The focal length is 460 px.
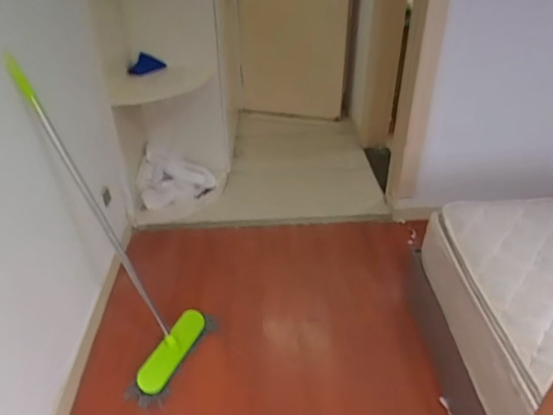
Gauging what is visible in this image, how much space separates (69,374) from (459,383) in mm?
1452

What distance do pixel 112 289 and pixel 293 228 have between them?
966mm

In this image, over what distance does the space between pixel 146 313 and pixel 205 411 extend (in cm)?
43.1

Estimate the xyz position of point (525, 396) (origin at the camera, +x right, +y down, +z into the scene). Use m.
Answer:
(0.634, 0.483, 1.202)

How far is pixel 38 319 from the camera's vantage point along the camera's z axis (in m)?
1.679

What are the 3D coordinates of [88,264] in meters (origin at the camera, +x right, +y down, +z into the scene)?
(-0.720, 0.221, 1.741)

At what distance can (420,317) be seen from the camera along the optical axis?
2.040 m

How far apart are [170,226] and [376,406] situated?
4.411 ft

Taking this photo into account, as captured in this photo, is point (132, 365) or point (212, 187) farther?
point (212, 187)

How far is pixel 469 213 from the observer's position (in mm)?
1625

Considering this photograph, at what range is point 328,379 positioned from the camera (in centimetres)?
180.2

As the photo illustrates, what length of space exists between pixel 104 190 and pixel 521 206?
5.698 ft

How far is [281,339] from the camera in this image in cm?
186.7

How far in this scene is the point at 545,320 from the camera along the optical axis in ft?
4.003

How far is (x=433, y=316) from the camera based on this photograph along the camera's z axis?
2047 mm

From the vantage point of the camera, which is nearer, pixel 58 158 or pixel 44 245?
pixel 58 158

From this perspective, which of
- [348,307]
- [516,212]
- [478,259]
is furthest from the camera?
[348,307]

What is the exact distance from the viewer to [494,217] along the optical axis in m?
1.592

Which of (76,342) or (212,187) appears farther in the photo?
(212,187)

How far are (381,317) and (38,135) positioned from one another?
1.520 m

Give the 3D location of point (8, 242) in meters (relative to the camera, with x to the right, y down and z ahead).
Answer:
(-0.964, 0.127, 1.621)

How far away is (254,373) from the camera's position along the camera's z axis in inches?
69.14

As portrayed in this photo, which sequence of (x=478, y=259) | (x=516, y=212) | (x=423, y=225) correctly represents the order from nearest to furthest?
(x=478, y=259), (x=516, y=212), (x=423, y=225)
